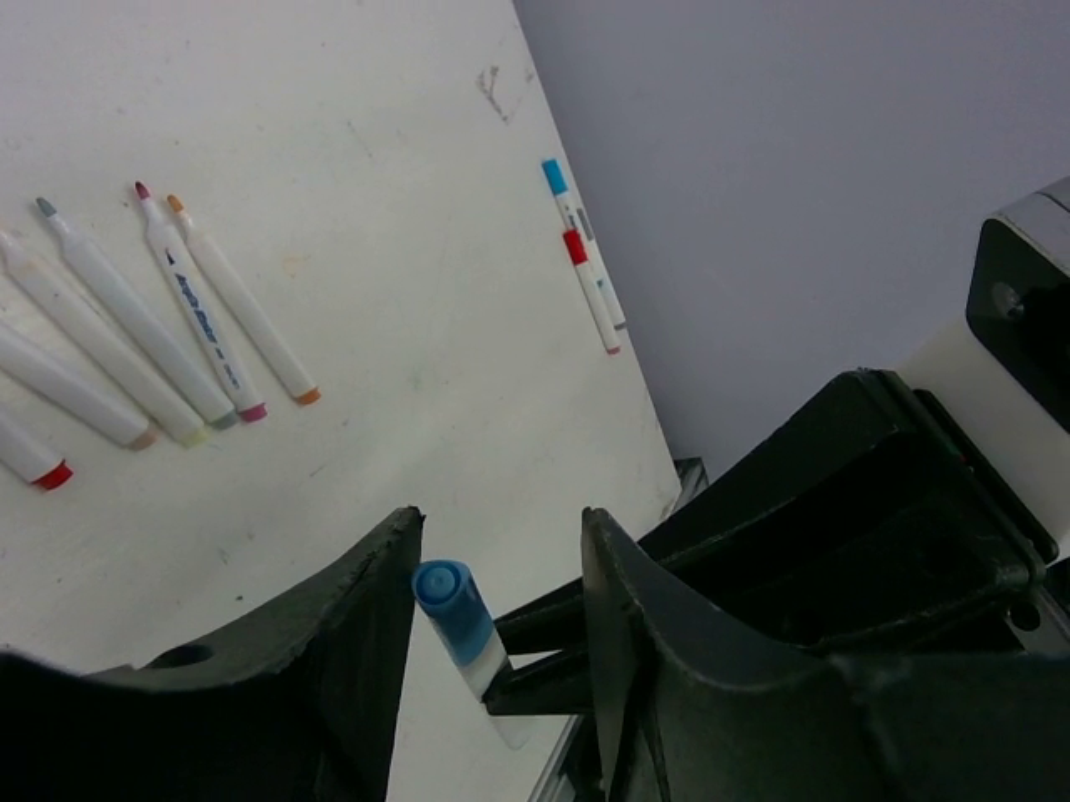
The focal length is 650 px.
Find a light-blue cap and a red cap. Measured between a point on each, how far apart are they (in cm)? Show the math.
Light-blue cap: pixel (443, 585), depth: about 13.1 cm
Red cap: pixel (574, 243), depth: about 59.1 cm
Gap in the image plane: about 19.0 cm
Depth gap = 59.1 - 13.1 = 46.0 cm
Total distance = sqrt(gap in the image plane^2 + depth gap^2) = sqrt(19.0^2 + 46.0^2) = 49.8 cm
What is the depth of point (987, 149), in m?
0.510
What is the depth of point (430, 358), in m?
0.416
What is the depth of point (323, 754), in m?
0.070
